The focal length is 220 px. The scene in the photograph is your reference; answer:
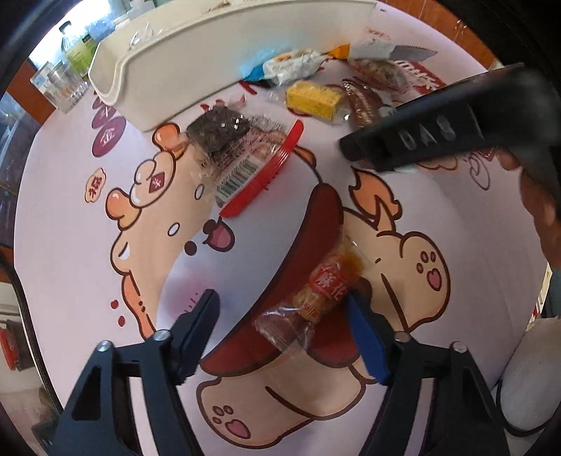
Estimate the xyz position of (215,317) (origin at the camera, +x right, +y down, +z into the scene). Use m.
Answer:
(-0.033, 0.042, 0.104)

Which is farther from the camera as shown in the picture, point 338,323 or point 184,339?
point 338,323

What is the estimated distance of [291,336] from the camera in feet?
0.377

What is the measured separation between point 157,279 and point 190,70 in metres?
0.166

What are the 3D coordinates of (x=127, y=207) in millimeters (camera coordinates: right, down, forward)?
(-123, -24, 144)

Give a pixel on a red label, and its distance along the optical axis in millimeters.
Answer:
(323,284), 107 millimeters

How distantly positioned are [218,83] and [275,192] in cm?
12.6

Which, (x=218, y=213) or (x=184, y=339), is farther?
(x=218, y=213)

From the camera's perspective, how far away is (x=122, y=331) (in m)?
0.120

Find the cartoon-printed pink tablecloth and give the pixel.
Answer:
(70,245)

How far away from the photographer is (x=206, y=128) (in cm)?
13.5

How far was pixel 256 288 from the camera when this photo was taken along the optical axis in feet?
0.415

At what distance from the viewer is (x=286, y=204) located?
0.139 meters

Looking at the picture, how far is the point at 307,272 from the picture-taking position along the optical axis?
128mm

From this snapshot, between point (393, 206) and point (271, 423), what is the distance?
0.564 ft

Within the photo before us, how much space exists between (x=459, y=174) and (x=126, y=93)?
292 millimetres

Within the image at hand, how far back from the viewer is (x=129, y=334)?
120 mm

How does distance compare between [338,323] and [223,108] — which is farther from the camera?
[223,108]

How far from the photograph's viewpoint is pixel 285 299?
0.124 metres
